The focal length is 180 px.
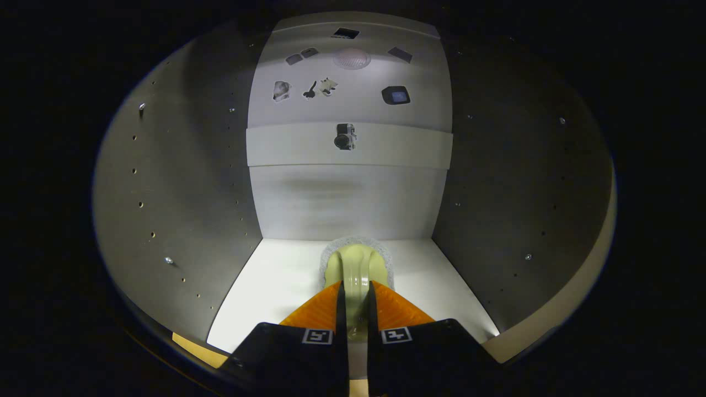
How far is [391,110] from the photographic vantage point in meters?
0.226

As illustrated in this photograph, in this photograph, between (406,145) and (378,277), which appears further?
(406,145)

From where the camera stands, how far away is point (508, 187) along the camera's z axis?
5.52 inches

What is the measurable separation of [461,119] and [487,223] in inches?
6.65

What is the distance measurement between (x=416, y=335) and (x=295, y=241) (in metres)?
0.281

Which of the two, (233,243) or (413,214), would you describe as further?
(413,214)

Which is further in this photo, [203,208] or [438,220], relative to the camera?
[438,220]

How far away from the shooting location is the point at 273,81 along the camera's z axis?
0.625 feet

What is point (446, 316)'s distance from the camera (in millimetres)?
157

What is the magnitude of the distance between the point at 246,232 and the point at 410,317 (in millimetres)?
276

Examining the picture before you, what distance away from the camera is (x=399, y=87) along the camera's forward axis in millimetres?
210

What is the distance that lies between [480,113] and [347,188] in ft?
0.753

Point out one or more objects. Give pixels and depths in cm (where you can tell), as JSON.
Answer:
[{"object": "pale back panel", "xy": [347, 204], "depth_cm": 28.6}, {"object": "white-walled cabinet", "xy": [182, 182]}, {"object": "horizontal white strip", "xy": [286, 146], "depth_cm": 23.9}, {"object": "plastic brush", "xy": [356, 268]}, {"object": "round frosted lamp", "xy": [351, 58]}]

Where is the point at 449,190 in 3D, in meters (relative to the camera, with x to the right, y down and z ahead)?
(0.148, -0.028, 0.261)

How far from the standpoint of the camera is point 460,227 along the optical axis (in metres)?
0.234

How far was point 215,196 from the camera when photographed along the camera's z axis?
180mm

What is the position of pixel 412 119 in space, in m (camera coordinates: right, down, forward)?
(0.082, -0.148, 0.232)

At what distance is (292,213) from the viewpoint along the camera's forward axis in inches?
11.32
